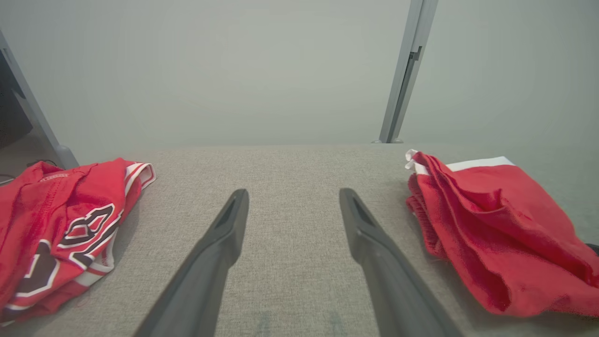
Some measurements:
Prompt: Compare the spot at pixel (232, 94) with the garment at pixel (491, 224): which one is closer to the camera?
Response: Pretty sure it's the garment at pixel (491, 224).

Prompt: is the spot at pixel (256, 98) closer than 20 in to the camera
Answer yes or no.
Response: no

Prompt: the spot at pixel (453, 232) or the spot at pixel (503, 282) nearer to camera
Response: The spot at pixel (503, 282) sits closer.

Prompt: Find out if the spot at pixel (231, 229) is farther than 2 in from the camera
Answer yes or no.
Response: yes

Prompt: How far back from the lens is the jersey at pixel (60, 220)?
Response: Somewhere near 7.2 in.

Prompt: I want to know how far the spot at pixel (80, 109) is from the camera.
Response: The spot at pixel (80, 109) sits about 24.2 in away.

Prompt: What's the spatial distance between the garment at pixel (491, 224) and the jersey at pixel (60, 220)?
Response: Just about 13.1 in.

